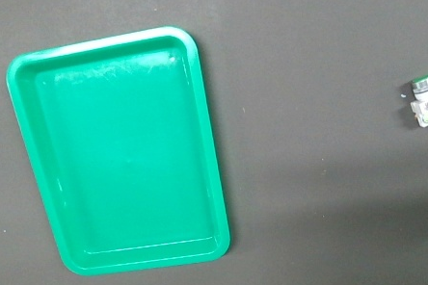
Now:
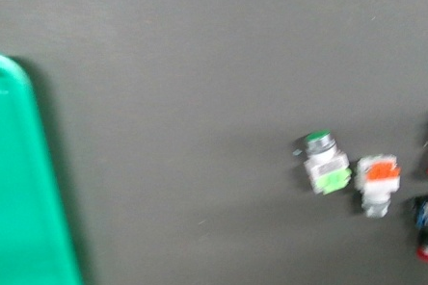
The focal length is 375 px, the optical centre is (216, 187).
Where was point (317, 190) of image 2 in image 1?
[424, 124]
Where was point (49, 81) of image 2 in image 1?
[207, 48]
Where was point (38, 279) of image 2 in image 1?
[188, 212]
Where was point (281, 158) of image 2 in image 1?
[390, 101]
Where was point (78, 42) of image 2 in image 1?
[230, 17]
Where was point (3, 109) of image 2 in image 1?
[171, 73]
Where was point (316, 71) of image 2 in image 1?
[420, 25]
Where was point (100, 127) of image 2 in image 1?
[244, 83]
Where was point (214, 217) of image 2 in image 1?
[333, 154]
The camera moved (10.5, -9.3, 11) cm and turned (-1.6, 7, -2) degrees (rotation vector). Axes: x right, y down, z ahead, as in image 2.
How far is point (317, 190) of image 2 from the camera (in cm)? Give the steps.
Same point in image 1: (424, 124)
Lens distortion: small
With the camera's turn undone = (424, 124) rotated by (1.6, -7, 2) degrees = (371, 123)
Parallax in y = 123 - 190 = -67 px
Pixels from centre = 123 - 187 = -64 px
Depth = (focal length * move down - pixels from centre * move ahead) / parallax = (375 * (-9.3) - (-64) * 11) / (-67) = (-3487.5 - (-704)) / (-67) = -2783.5 / (-67) = 41.5 cm
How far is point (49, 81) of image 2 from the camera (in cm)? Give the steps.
Same point in image 1: (207, 48)
Lens distortion: small
With the camera's turn undone = (207, 48) rotated by (1.6, -7, 2) degrees = (166, 33)
Parallax in x = 166 - 49 = 117 px
Pixels from centre = 166 - 216 = -50 px
Depth = (focal length * move right - pixels from centre * move ahead) / parallax = (375 * 10.5 - (-50) * 11) / 117 = (3937.5 - (-550)) / 117 = 4487.5 / 117 = 38.4 cm
